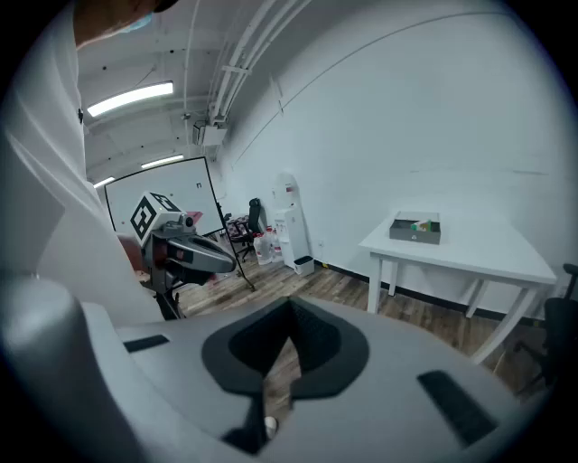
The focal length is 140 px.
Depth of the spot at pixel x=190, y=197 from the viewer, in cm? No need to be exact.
Roughly 117 cm
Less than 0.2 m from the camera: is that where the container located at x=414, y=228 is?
No
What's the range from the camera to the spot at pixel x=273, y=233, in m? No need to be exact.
Roughly 2.01 m
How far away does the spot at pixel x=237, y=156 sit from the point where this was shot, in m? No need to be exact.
Roughly 2.50 m
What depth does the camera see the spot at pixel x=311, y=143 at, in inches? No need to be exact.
Roughly 46 in
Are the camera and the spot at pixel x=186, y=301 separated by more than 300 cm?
No
